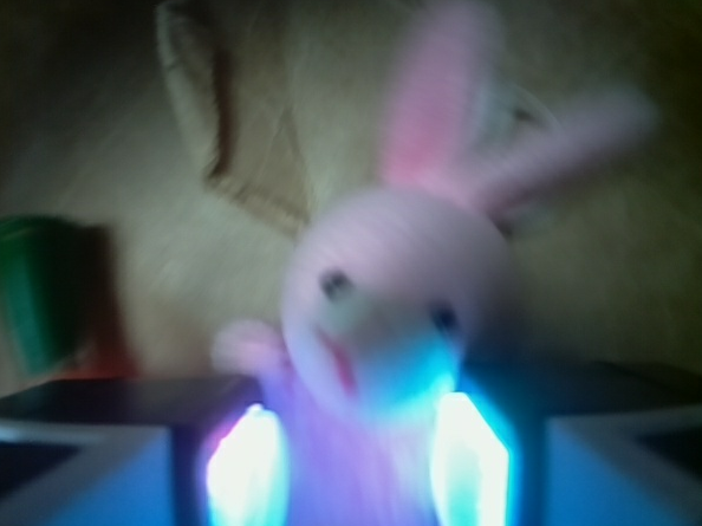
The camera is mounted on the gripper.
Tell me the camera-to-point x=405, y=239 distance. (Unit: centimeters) 7.4cm.
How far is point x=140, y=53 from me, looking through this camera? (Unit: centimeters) 7.8cm.
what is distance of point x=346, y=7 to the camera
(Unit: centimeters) 7.5cm.
